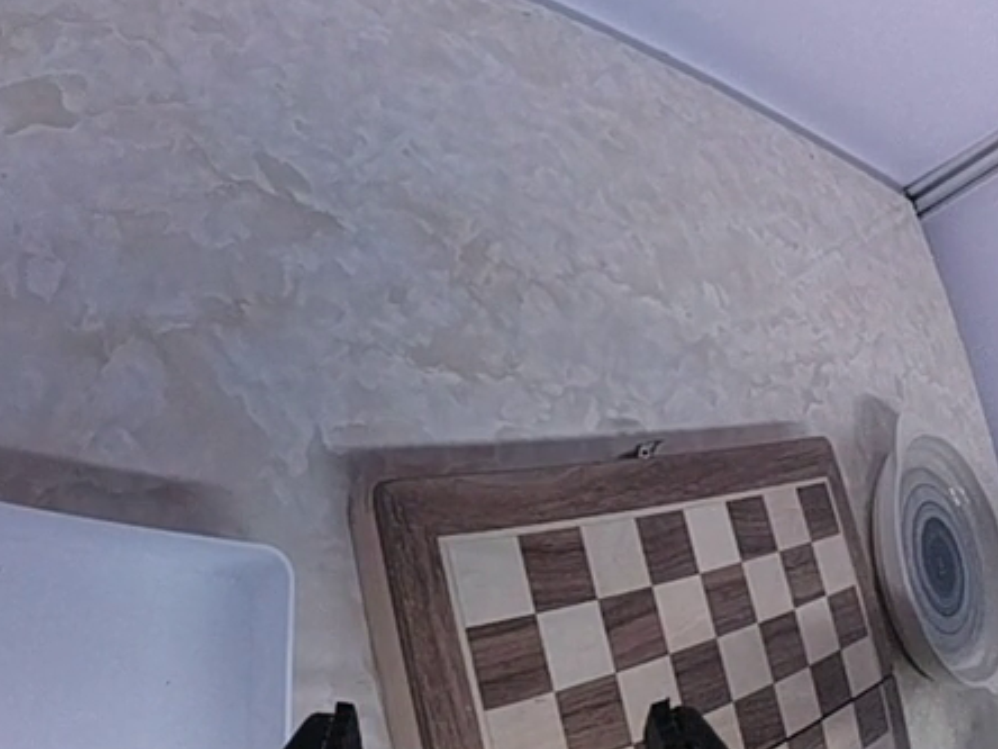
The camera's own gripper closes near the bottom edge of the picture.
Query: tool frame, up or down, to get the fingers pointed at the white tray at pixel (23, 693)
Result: In the tool frame, pointing straight at the white tray at pixel (23, 693) requires the gripper to move down.
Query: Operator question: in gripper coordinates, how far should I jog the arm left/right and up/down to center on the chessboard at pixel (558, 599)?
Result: It's 24 millimetres to the right and 122 millimetres down.
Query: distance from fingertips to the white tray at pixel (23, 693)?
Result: About 180 millimetres straight-line.
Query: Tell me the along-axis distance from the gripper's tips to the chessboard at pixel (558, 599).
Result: Around 155 millimetres forward.
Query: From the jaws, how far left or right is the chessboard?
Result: Should be 24 millimetres to the right.
